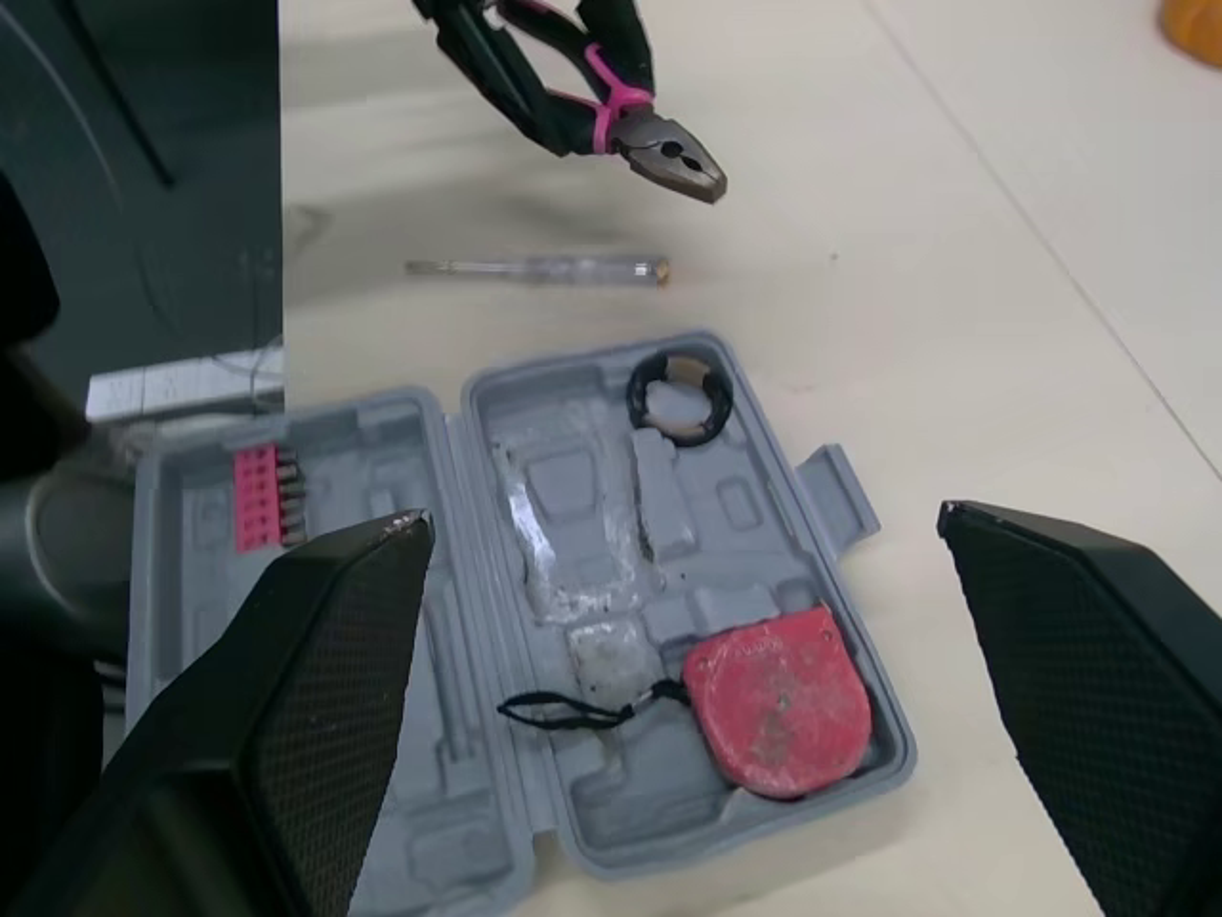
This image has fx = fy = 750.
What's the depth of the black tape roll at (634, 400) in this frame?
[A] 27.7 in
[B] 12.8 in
[B] 12.8 in
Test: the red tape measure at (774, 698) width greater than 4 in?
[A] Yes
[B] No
[B] No
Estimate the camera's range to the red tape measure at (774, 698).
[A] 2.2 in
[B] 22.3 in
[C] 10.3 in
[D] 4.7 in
[C] 10.3 in
